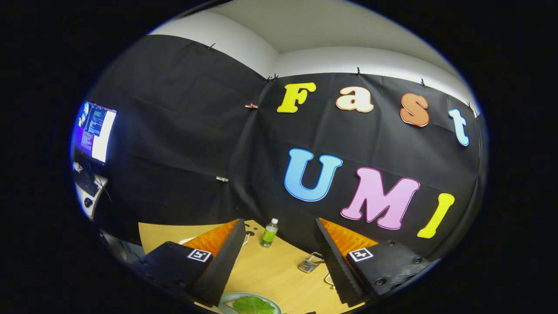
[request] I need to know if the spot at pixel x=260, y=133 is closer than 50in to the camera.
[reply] yes
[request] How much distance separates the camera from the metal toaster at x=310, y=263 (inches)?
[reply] 18in
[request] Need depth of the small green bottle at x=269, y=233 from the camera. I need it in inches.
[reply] 24in
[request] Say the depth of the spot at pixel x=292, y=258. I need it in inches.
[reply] 22in
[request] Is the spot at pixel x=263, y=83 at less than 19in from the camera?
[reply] no
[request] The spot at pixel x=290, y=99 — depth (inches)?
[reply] 39in
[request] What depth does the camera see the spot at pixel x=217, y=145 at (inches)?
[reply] 39in
